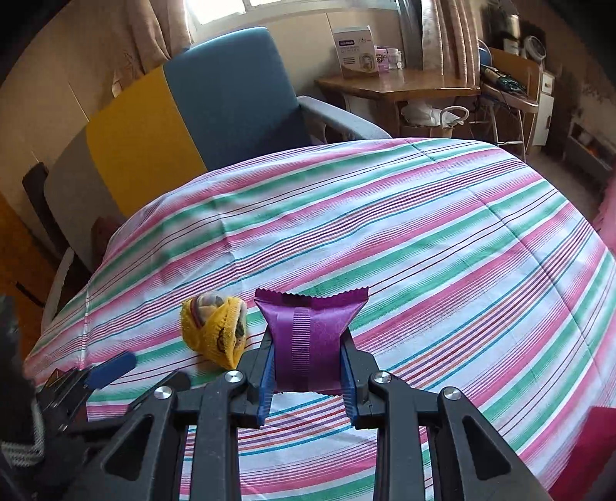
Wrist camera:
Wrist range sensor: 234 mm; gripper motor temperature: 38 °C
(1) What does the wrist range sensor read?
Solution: 234 mm
(2) I'm checking: the purple crinkle-edged foil snack packet at (x=310, y=332) further than 4.3 cm from the camera?
Solution: yes
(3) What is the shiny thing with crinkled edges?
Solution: It is a small purple foil packet.
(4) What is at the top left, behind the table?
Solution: A grey, yellow and blue chair
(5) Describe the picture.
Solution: A black gripper holds a small purple packet above a table covered with a striped cloth, with a yellow crumpled item nearby and a chair and a wooden table in the background.
(6) Guess how far point (x=300, y=266) is from the lens. Give it in cm.
Solution: 25.2 cm
(7) Which is closer to where the photo was taken from, point (x=144, y=336) or point (x=465, y=162)?
Solution: point (x=144, y=336)
